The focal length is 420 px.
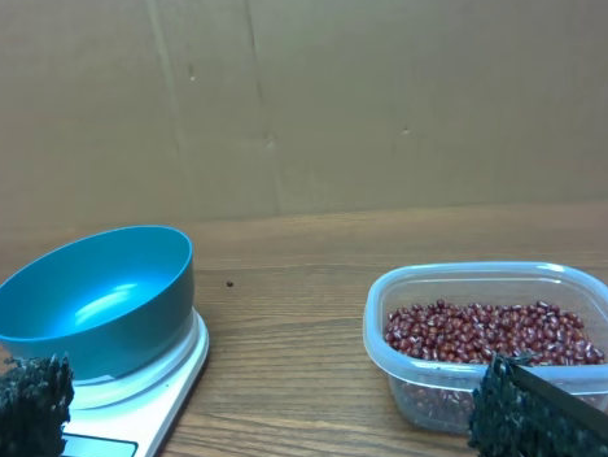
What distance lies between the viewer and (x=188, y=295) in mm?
338

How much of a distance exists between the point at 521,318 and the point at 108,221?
2.116ft

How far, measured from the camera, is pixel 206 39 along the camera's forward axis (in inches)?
22.09

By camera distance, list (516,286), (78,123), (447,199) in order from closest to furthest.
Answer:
(516,286)
(447,199)
(78,123)

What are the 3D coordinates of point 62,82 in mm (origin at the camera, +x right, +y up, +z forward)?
(-371, 224, 620)

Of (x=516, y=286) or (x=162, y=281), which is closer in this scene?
(x=516, y=286)

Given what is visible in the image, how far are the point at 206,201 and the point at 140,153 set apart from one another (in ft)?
0.421

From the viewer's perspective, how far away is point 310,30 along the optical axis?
1.760 feet

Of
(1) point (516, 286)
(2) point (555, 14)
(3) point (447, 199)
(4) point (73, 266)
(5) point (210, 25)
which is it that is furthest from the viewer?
(3) point (447, 199)

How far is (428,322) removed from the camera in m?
0.320

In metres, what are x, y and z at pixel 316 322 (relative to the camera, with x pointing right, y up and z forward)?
(0.012, -0.091, 0.409)

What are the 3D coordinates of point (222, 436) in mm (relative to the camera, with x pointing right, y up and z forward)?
(-60, -152, 303)

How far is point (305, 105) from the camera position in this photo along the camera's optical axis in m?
0.578

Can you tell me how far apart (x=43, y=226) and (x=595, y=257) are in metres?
0.836

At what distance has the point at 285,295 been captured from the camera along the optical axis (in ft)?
1.497

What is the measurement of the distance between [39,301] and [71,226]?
0.413m

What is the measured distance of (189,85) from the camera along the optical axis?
0.591 metres

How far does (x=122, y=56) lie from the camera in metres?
0.588

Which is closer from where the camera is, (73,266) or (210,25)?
(73,266)

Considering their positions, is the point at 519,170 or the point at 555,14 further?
the point at 519,170

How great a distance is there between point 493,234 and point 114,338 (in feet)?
1.419

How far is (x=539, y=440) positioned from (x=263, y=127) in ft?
1.842

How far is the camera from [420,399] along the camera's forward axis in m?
0.266
